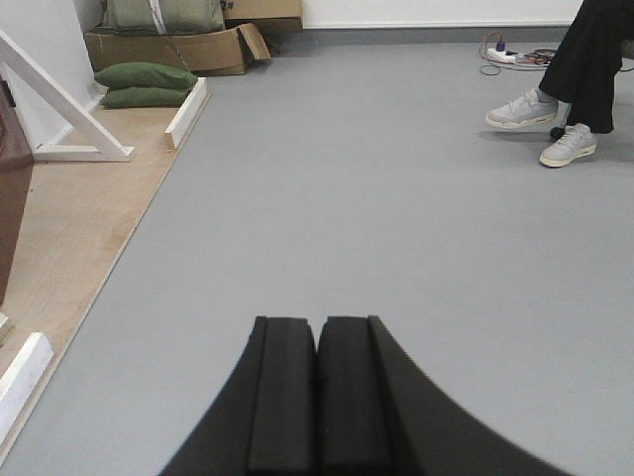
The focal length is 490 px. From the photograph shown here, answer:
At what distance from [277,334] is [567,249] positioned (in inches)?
63.96

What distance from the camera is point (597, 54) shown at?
181.5 centimetres

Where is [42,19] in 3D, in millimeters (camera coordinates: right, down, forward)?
(-1169, -860, 2100)

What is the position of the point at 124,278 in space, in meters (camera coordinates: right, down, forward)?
(-0.579, 0.170, 1.483)

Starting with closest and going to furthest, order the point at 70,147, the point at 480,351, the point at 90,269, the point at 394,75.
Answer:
1. the point at 480,351
2. the point at 90,269
3. the point at 70,147
4. the point at 394,75

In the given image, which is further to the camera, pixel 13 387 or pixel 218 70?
pixel 218 70

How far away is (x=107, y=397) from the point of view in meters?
1.15

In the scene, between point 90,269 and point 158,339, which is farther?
point 90,269

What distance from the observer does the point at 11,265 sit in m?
1.52

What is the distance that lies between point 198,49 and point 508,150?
5.831 feet

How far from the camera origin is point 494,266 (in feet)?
4.88

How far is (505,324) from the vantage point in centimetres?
129.9

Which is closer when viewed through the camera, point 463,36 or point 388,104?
point 388,104

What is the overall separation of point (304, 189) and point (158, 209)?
54.0 cm

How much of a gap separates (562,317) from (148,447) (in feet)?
3.50

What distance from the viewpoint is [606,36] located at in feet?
5.81

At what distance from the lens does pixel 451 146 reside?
212.2cm

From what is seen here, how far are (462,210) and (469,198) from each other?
8.9 centimetres

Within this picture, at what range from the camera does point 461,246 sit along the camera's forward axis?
1.57 meters

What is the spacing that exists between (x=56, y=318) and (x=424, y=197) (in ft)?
4.08

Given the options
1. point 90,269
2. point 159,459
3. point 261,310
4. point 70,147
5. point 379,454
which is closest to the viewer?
point 379,454

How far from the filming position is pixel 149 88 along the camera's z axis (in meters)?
2.47

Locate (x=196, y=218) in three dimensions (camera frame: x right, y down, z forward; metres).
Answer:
(-0.424, -0.010, 1.728)
